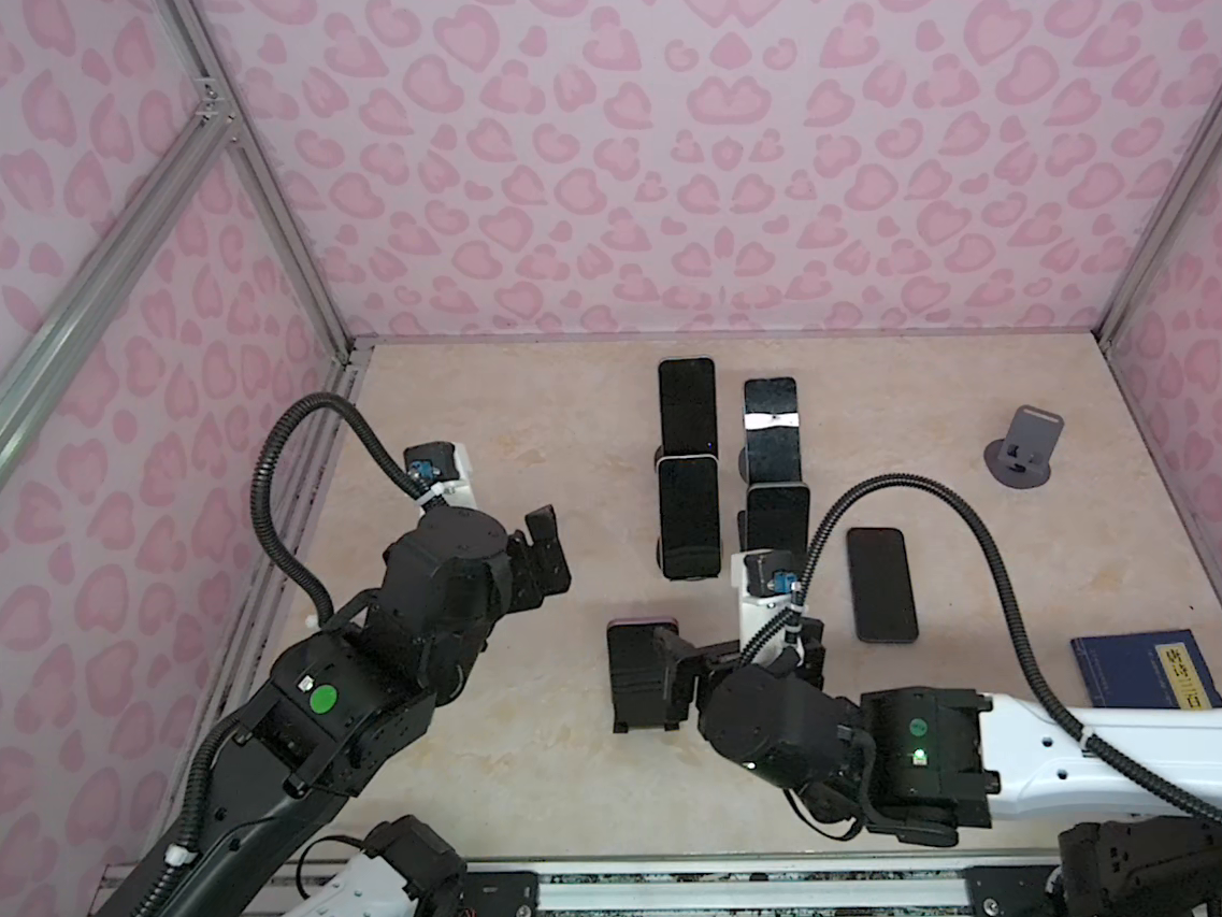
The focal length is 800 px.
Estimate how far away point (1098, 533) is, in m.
1.022
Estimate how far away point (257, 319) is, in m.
1.055
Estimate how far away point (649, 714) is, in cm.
84.2
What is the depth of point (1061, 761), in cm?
46.1
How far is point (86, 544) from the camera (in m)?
0.764
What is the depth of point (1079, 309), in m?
1.241
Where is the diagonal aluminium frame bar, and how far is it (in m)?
(204, 130), 0.892 m
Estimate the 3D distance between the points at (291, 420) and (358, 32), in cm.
64.3
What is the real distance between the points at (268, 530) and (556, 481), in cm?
62.0
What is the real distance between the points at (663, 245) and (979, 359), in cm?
50.5
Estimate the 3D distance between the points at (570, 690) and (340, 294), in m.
0.687
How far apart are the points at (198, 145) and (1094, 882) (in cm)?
110.5
